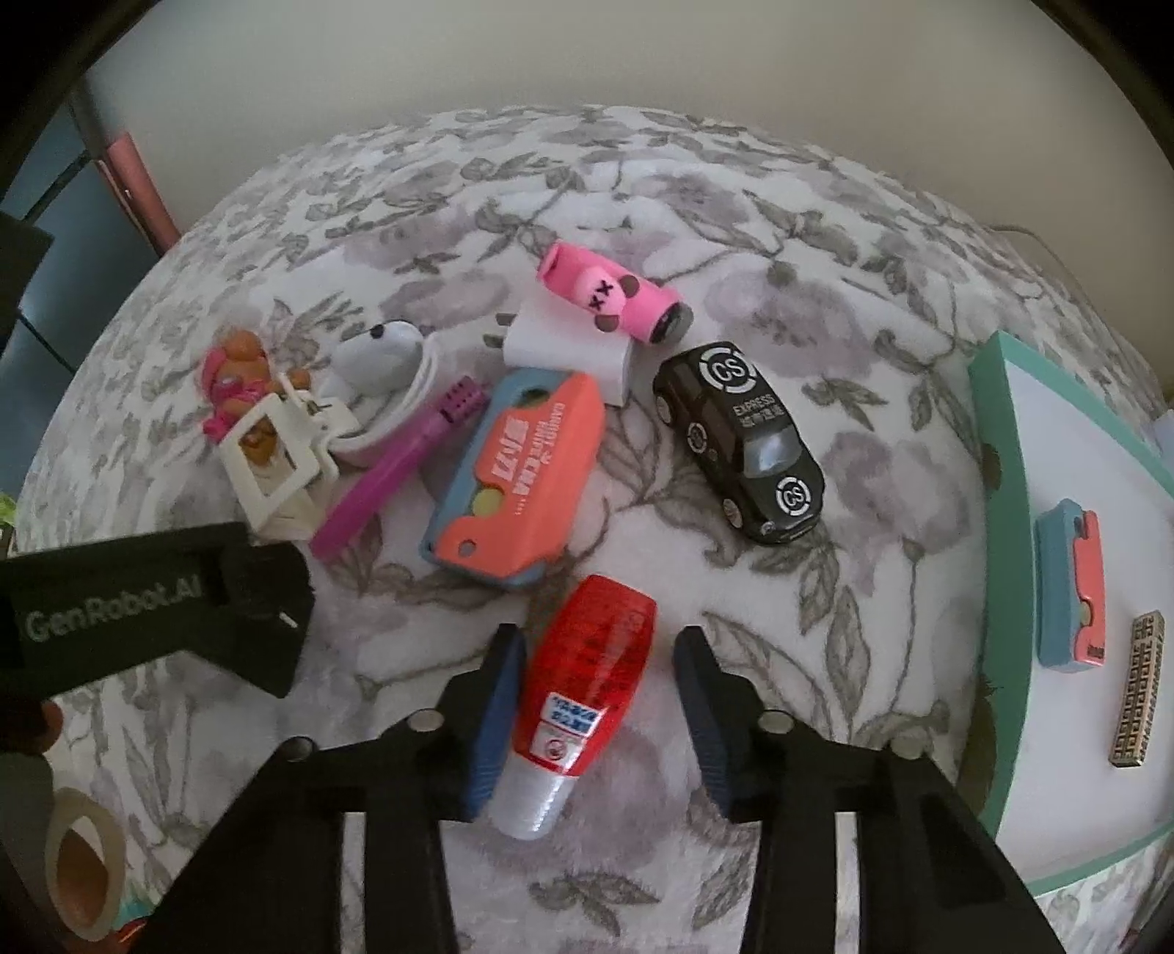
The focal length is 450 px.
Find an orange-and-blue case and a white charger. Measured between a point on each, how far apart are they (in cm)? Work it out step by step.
Orange-and-blue case: at (522, 485), depth: about 12.4 cm
White charger: at (566, 349), depth: about 13.8 cm
Gap in the image plane: about 4.6 cm
Depth gap = 13.8 - 12.4 = 1.4 cm
Total distance = sqrt(gap in the image plane^2 + depth gap^2) = sqrt(4.6^2 + 1.4^2) = 4.8 cm
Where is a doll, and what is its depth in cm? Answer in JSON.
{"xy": [235, 375], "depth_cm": 14.6}
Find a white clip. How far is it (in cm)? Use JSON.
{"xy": [272, 463], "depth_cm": 14.9}
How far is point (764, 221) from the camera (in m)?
0.199
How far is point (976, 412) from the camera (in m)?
0.148
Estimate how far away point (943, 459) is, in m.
0.142
